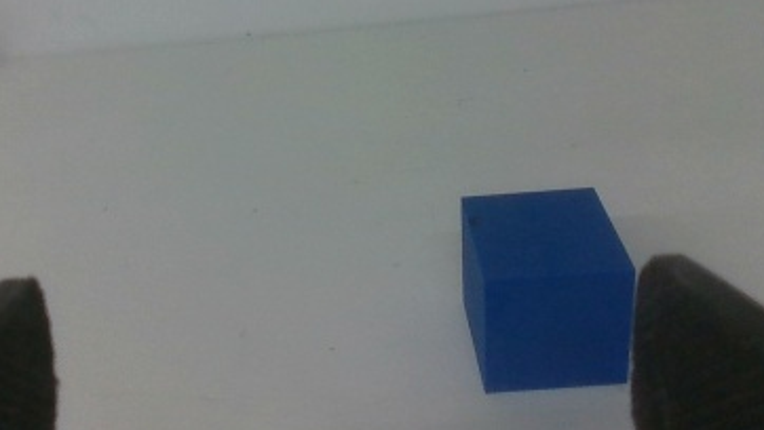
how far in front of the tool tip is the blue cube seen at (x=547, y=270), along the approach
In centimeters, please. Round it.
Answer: 18 centimeters.
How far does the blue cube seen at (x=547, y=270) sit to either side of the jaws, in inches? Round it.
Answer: Right 3 inches.
